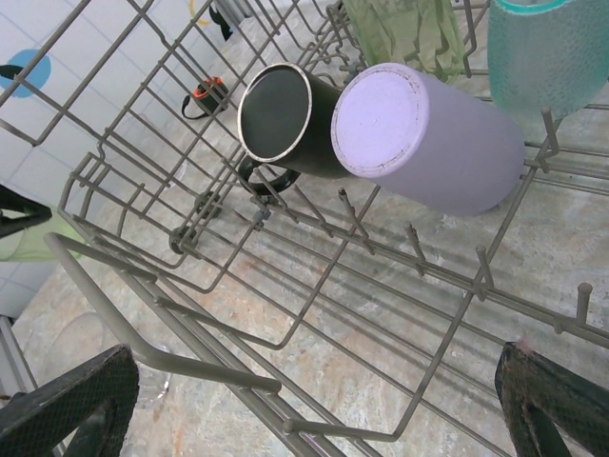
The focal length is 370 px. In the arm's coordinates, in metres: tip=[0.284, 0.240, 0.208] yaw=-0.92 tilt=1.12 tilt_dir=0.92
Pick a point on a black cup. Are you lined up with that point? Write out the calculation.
Black cup: at (286, 109)
Going straight down, the gripper lands at: (459, 432)
Error right in the image ≈ -0.062 m
Error up in the image ≈ 0.214 m
Image right, in the arm's axes = (cos(yaw), sin(yaw)) = (cos(-0.92), sin(-0.92)) = (0.606, -0.796)
Image up, in the arm's axes = (-sin(yaw), cos(yaw)) = (0.796, 0.606)
Move = error right * image right + error up * image up = -0.062 * (0.606, -0.796) + 0.214 * (0.796, 0.606) = (0.133, 0.179) m
Goal = tip + move = (0.284, 0.240) + (0.133, 0.179) = (0.417, 0.419) m
Length of the move = sqrt(0.133^2 + 0.179^2) = 0.223 m
Lined up (within 0.02 m)? 0.223 >= 0.02, so no
